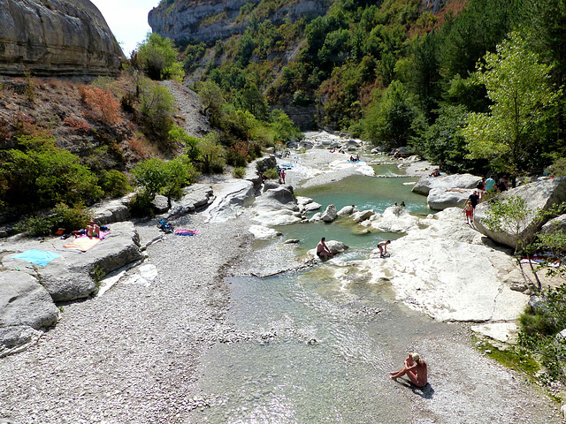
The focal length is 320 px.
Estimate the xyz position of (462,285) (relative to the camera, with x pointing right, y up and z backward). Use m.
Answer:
(7.67, -3.16, -13.62)

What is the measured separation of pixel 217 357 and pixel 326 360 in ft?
11.6

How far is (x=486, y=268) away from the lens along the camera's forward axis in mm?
14344

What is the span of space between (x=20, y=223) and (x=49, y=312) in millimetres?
8814

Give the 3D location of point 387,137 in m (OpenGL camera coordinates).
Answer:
(17.35, 12.38, -52.66)

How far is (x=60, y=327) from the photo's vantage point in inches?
436

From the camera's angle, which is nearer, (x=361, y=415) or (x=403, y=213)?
(x=361, y=415)

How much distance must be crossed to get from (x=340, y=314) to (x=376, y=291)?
2.43 m

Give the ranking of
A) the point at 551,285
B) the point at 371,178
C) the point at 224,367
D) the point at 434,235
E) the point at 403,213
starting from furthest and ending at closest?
the point at 371,178 > the point at 403,213 > the point at 434,235 > the point at 551,285 > the point at 224,367

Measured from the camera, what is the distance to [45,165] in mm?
18703

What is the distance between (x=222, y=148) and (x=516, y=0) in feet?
101

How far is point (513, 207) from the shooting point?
12398 mm

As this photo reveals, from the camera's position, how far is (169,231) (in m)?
20.4

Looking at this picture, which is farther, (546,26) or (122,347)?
(546,26)

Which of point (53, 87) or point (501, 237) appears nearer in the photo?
point (501, 237)

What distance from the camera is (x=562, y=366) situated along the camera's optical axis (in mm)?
7090

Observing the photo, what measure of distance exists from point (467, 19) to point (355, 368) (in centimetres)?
4424

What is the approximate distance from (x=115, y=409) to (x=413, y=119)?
50574mm

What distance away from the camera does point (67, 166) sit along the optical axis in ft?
64.0

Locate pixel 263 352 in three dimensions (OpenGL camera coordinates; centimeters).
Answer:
(-66, -466, -1052)

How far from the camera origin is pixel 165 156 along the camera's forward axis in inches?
1253

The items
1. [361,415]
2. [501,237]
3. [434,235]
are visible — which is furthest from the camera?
[434,235]

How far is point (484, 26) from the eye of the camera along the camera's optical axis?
33469mm
